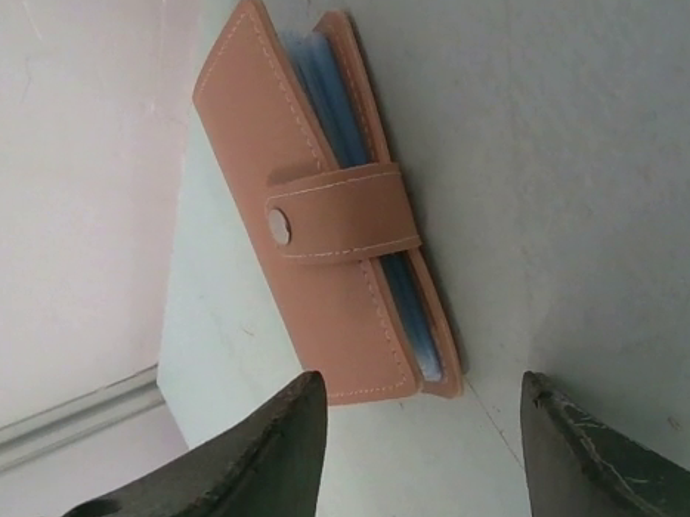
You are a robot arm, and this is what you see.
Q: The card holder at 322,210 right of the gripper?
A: No.
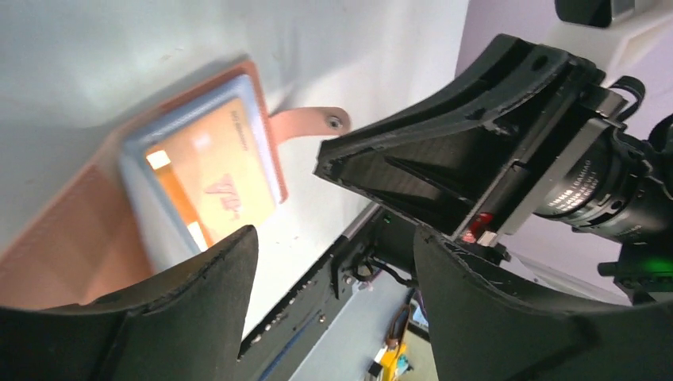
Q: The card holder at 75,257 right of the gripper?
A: No.
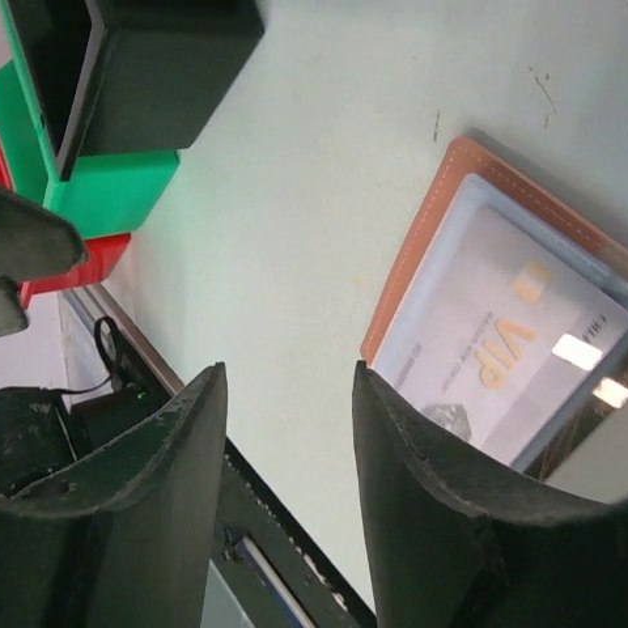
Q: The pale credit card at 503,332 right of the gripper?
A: Yes.
